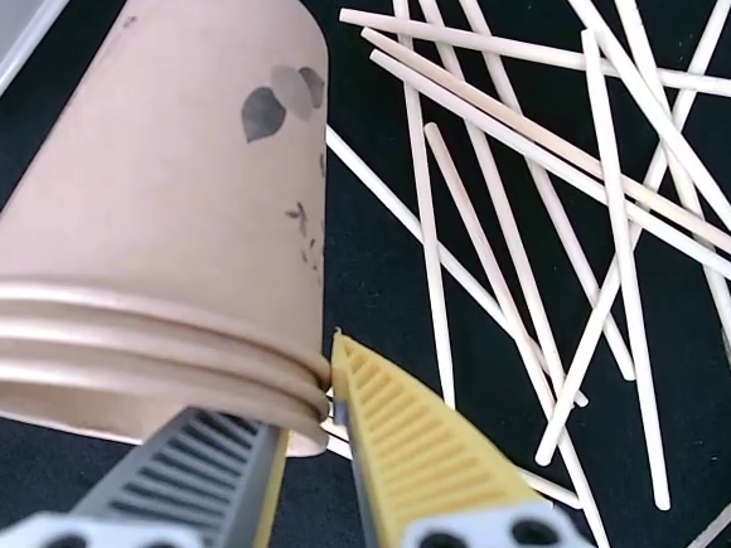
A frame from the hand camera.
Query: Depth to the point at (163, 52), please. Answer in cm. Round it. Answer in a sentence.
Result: In camera coordinates, the point at (163, 52) has a depth of 12 cm.
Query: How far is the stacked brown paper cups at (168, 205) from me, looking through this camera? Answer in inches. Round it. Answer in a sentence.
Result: Looking through the camera, the stacked brown paper cups at (168, 205) is about 4 in away.
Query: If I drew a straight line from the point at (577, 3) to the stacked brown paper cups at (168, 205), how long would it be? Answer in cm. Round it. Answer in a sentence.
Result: In the real scene, the point at (577, 3) and the stacked brown paper cups at (168, 205) are separated by 17 cm, point to point.
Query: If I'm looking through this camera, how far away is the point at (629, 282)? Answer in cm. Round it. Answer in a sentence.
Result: Seen from the camera, the point at (629, 282) lies at a depth of 22 cm.
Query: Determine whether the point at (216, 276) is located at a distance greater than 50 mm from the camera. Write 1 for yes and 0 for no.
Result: 1
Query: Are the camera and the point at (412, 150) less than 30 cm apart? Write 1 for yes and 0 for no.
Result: 1
